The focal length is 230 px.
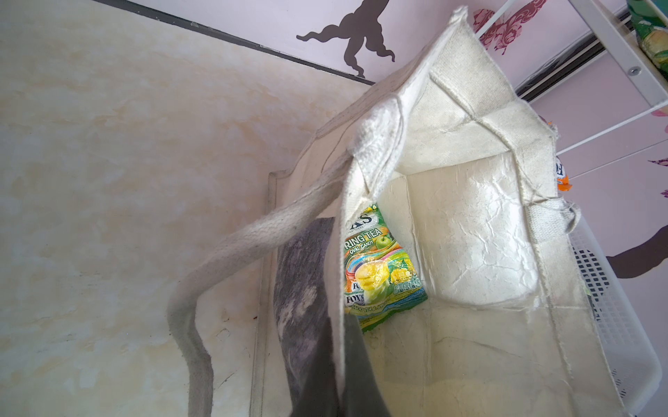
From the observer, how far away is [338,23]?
1.648 ft

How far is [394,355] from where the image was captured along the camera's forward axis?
308mm

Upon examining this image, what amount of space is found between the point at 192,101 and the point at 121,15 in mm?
179

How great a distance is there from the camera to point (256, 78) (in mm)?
451

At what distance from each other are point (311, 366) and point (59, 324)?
317 millimetres

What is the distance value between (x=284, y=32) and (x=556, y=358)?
63.3 centimetres

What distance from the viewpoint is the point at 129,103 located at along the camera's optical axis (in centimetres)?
33.4

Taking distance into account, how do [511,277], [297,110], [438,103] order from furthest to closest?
[297,110]
[511,277]
[438,103]

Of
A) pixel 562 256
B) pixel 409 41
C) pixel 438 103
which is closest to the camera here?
pixel 438 103

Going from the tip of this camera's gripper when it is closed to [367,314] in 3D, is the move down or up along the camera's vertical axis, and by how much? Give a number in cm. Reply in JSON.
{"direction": "down", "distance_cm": 8.6}

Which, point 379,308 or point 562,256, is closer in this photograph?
point 562,256

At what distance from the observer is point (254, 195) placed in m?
0.362

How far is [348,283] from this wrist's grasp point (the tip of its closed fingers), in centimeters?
20.5

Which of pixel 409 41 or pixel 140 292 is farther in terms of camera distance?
pixel 409 41

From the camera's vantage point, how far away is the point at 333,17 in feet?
1.607

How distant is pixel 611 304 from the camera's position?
0.544 metres

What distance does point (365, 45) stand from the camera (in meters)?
0.555

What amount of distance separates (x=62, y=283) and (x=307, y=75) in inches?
19.19

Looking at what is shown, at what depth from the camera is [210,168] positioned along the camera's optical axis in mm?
349

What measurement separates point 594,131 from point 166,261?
3.296 ft

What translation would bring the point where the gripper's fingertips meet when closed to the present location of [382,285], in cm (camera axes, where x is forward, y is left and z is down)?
(21.4, -6.2, 5.4)

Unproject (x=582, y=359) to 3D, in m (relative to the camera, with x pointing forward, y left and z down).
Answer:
(0.209, -0.221, 0.134)

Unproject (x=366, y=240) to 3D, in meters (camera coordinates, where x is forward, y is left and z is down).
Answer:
(0.321, -0.042, 0.052)

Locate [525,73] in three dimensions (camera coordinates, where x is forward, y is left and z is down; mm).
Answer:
(732, -594, -372)

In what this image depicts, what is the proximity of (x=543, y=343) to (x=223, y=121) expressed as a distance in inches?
19.42

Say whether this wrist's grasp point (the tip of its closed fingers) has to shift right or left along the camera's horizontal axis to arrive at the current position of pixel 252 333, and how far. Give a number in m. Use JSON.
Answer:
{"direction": "left", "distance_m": 0.105}
